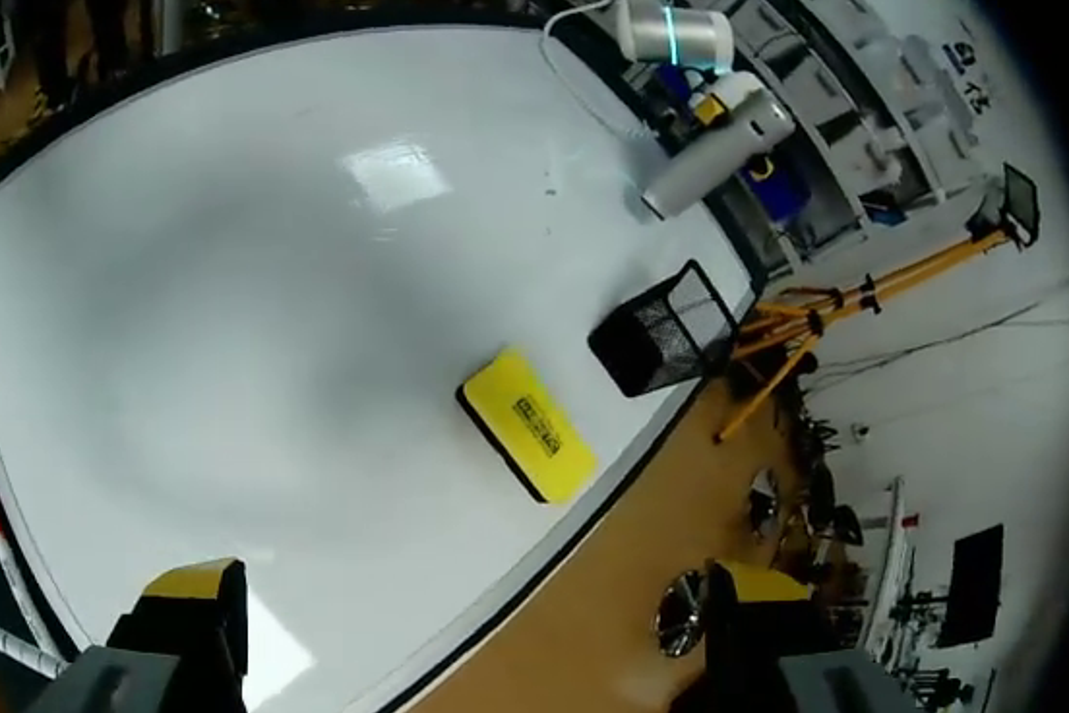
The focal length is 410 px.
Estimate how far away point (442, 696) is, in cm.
91.1
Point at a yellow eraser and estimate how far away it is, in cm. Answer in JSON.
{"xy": [508, 402], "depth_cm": 27.4}
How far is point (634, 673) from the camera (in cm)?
115.9
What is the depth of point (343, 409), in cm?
25.6
